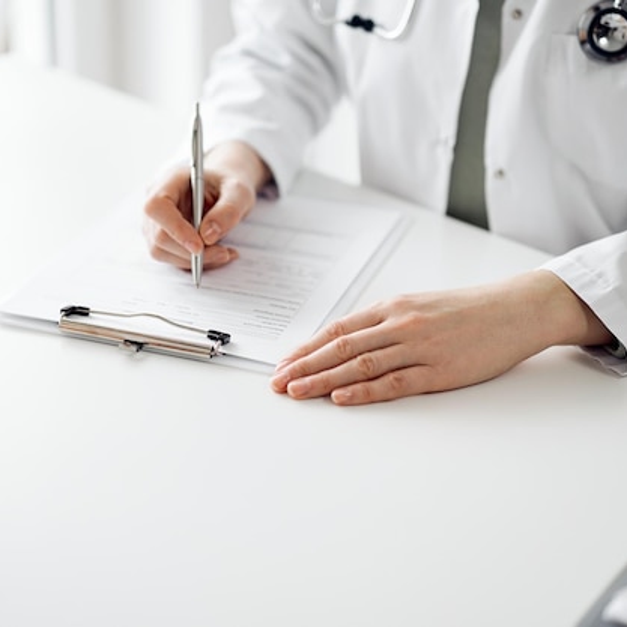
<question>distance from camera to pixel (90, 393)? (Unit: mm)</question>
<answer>Around 1081 mm.</answer>
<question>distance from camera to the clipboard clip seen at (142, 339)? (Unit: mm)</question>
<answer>Around 1123 mm.</answer>
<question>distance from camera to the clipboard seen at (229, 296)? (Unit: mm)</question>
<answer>Around 1192 mm.</answer>
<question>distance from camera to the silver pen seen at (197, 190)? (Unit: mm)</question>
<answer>Around 1199 mm.</answer>
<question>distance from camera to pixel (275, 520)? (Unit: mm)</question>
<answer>Around 979 mm.</answer>
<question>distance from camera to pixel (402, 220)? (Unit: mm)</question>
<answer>Around 1316 mm.</answer>
